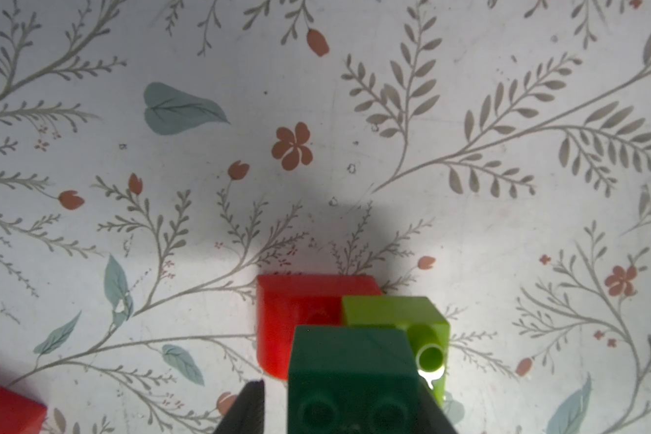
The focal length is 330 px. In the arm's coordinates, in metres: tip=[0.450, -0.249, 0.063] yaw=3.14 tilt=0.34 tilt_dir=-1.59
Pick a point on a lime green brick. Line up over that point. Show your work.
Lime green brick: at (391, 312)
Spot straight below the gripper: (330, 397)
Offset right in the image ≈ 0.019 m
Offset up in the image ≈ 0.019 m
Image right, in the arm's axes = (cos(yaw), sin(yaw)) = (cos(3.14), sin(3.14)) = (-1.000, 0.002)
Image up, in the arm's axes = (-sin(yaw), cos(yaw)) = (-0.002, -1.000)
Move = offset right × image right + offset up × image up = 0.019 × (-1.000, 0.002) + 0.019 × (-0.002, -1.000) = (-0.019, -0.019) m
Target = tip + move = (0.450, -0.249) + (-0.019, -0.019) = (0.431, -0.268) m
Distance to move = √((-0.019)² + (-0.019)²) = 0.027 m
Lined up to begin with (within 0.02 m)? 0.027 ≥ 0.02, so no
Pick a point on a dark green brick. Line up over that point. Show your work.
Dark green brick: at (350, 407)
Spot straight below the gripper: (330, 397)
Offset right in the image ≈ 0.004 m
Offset up in the image ≈ 0.009 m, after correcting for the viewing angle (in raw pixels, the point is below the landing spot)
Image right, in the arm's axes = (cos(yaw), sin(yaw)) = (cos(3.14), sin(3.14)) = (-1.000, 0.002)
Image up, in the arm's axes = (-sin(yaw), cos(yaw)) = (-0.002, -1.000)
Move = offset right × image right + offset up × image up = 0.004 × (-1.000, 0.002) + 0.009 × (-0.002, -1.000) = (-0.004, -0.009) m
Target = tip + move = (0.450, -0.249) + (-0.004, -0.009) = (0.446, -0.258) m
Distance to move = √((-0.004)² + (-0.009)²) = 0.010 m
Lined up to begin with (within 0.02 m)? 0.010 < 0.02, so yes
